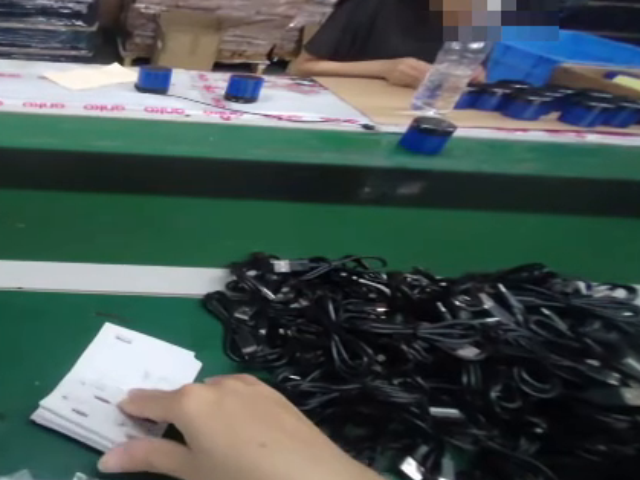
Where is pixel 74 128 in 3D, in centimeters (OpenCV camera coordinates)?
(-32.7, -20.7, 59.6)

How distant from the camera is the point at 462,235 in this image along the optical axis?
78.6 centimetres

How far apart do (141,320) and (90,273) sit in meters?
0.071

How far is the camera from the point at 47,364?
0.967ft

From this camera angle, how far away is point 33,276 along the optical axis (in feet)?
1.129

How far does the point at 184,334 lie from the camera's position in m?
0.359

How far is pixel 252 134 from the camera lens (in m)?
0.730

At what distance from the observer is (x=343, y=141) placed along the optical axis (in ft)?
2.601

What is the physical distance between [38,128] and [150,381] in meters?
0.492

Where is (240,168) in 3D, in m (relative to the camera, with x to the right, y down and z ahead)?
(-0.102, -0.126, 0.658)

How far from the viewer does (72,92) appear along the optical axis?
69.7cm

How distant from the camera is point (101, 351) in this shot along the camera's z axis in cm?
31.8

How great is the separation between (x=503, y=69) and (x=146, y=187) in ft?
3.995

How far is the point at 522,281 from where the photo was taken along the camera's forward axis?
1.426 feet

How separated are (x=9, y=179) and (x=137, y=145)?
18.4 cm

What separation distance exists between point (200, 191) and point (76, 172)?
0.562ft

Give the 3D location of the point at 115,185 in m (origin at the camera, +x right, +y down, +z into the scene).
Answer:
(-0.254, -0.092, 0.581)
